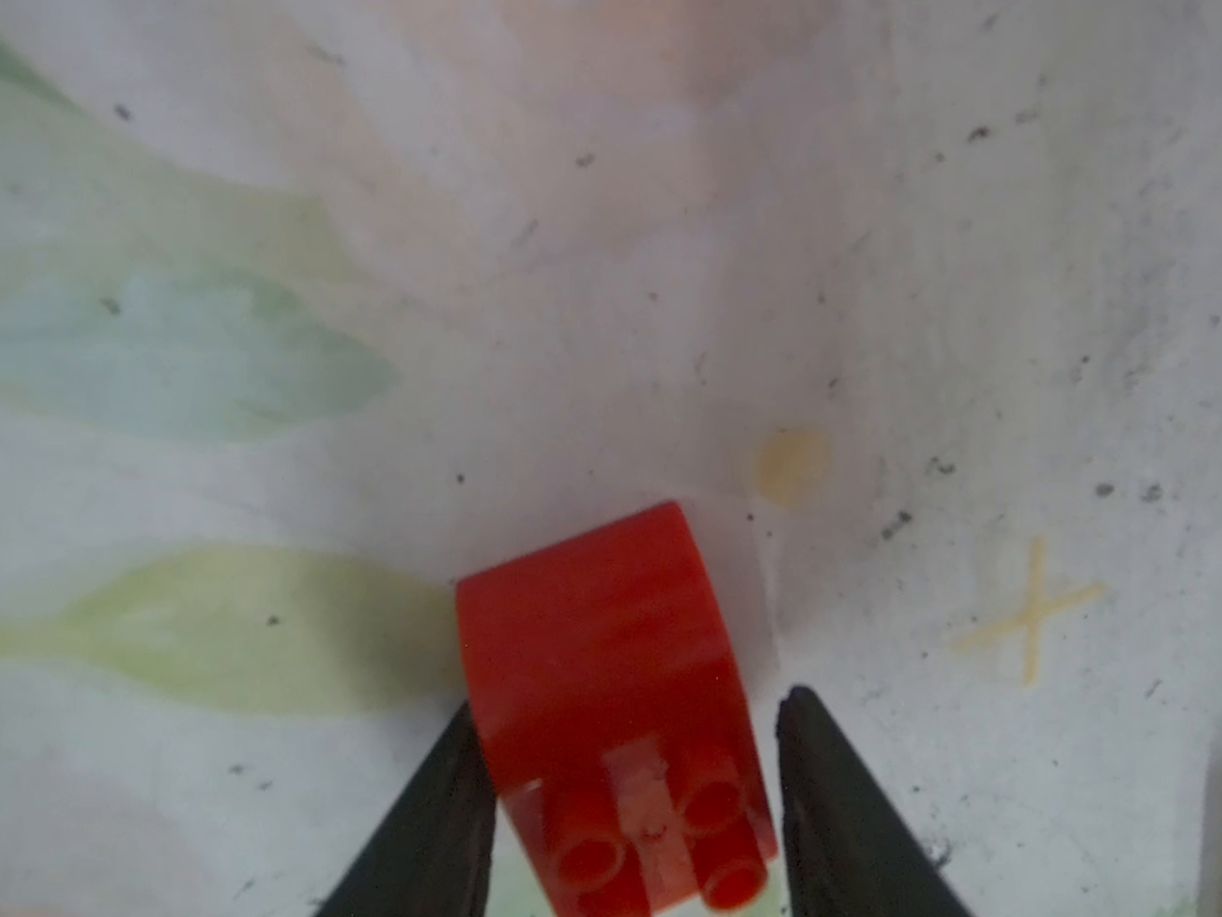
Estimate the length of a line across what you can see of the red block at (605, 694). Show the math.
True size ~ 4.8 cm
Opposite edges: (553, 547), (679, 901)
Size in pixels = sqrt((679 - 553)**2 + (901 - 547)**2) = 376 px
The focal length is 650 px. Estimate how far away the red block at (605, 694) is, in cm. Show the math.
Depth = focal length * true size / size in pixels = 650 * 4.8 / 376 = 8.3 cm
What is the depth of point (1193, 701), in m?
0.144
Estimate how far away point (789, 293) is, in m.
0.085
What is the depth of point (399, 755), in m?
0.095
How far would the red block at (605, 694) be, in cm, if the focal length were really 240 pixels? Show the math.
Depth = focal length * true size / size in pixels = 240 * 4.8 / 376 = 3.1 cm
